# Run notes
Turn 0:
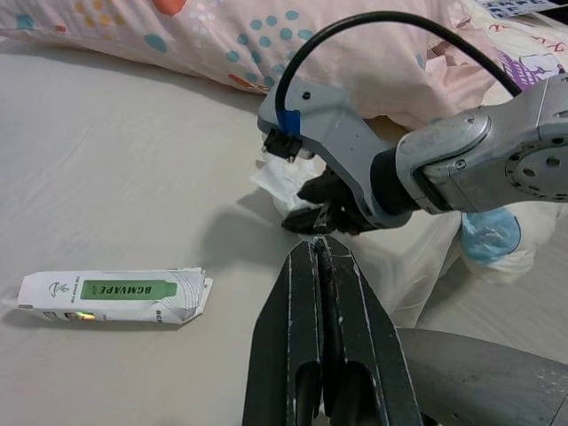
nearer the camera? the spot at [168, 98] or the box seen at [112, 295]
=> box seen at [112, 295]
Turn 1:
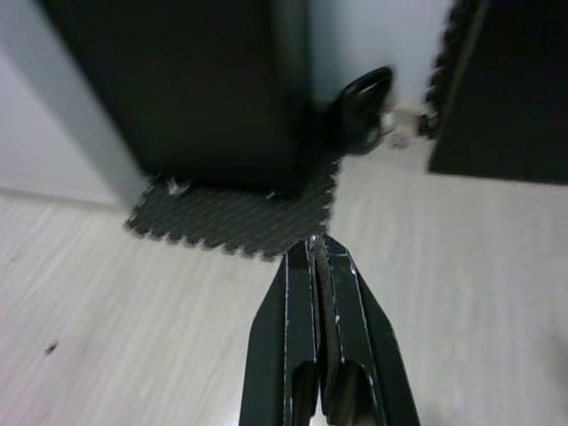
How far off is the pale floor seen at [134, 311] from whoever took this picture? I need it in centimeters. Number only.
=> 92.6
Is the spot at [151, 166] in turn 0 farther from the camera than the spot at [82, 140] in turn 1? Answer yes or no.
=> no
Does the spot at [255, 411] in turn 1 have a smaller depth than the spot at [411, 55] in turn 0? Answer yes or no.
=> yes
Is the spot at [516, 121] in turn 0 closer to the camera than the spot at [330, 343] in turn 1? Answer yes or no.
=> no
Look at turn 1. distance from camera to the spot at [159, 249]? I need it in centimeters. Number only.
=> 101.6
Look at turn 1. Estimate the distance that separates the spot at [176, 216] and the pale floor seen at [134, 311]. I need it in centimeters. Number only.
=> 28.5
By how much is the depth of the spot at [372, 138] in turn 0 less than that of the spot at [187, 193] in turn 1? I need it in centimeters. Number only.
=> 84.4
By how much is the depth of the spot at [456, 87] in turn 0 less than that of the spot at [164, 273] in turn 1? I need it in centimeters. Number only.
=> 51.3
